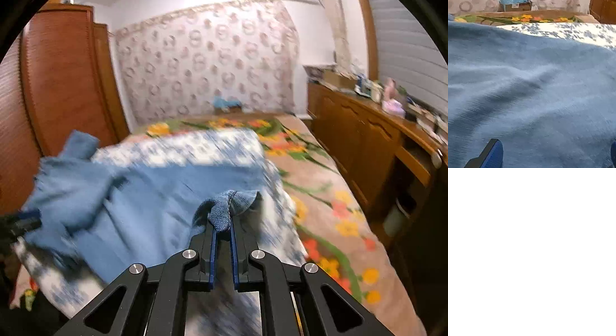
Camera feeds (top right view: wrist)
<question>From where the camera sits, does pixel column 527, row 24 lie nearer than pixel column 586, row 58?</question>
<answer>No</answer>
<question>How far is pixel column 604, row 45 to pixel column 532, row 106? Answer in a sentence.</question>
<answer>The distance is about 30.4 centimeters.</answer>
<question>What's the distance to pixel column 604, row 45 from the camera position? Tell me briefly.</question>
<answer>Estimated at 39.1 centimeters.</answer>
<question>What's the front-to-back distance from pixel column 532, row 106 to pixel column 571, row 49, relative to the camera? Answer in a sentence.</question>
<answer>That's about 8.6 centimeters.</answer>
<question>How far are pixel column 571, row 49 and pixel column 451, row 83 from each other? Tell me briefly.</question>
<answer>Best guess: 17.2 centimeters.</answer>
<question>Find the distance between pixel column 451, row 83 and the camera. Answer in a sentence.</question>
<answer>I'd say 17.3 centimeters.</answer>
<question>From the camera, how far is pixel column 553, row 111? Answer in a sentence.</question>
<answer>It's roughly 15.7 centimeters from the lens.</answer>
